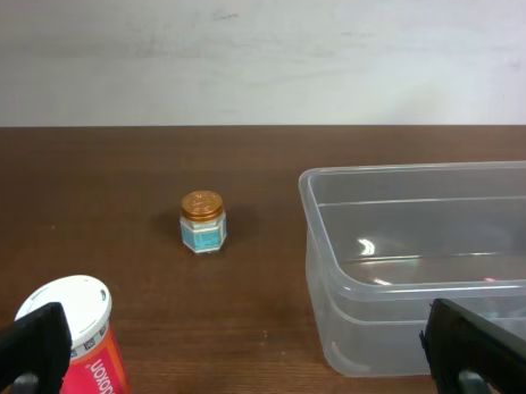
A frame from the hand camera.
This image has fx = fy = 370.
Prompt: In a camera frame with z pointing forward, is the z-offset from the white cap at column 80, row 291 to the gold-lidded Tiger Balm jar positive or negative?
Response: positive

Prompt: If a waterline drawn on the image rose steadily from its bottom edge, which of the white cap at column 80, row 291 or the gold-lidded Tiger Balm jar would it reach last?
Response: the gold-lidded Tiger Balm jar

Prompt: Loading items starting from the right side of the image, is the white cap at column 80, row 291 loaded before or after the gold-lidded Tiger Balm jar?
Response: after

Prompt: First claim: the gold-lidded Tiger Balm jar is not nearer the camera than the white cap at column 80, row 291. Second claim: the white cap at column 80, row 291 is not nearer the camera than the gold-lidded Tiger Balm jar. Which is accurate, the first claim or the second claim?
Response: the first claim

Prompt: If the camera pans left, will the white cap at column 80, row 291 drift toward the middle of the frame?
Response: yes

